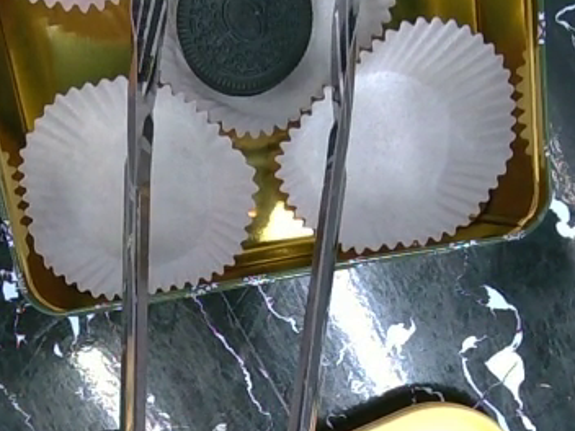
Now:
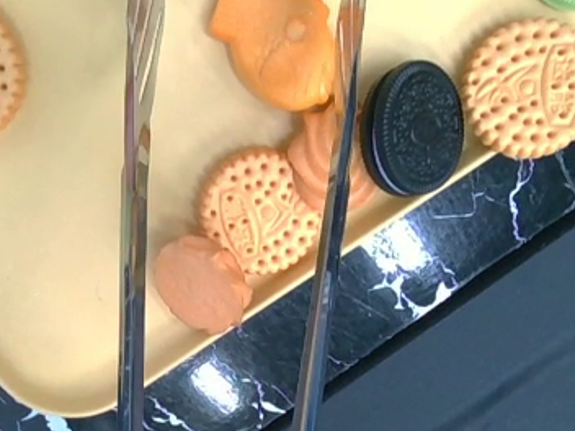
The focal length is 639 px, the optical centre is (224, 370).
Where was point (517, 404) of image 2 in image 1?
out of view
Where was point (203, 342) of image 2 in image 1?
out of view
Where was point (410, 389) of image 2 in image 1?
out of view
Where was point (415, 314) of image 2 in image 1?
out of view
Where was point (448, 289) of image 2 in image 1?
out of view
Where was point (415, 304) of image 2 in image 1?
out of view
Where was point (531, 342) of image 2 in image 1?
out of view
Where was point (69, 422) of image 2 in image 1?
out of view
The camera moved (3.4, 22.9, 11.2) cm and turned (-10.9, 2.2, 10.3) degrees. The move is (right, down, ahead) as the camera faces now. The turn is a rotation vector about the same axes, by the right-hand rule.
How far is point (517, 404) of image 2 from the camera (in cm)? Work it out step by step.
In image 1: out of view, so can't triangulate
Depth ≈ 30.7 cm
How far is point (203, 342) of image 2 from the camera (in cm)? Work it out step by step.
In image 1: out of view, so can't triangulate
Depth ≈ 26.7 cm
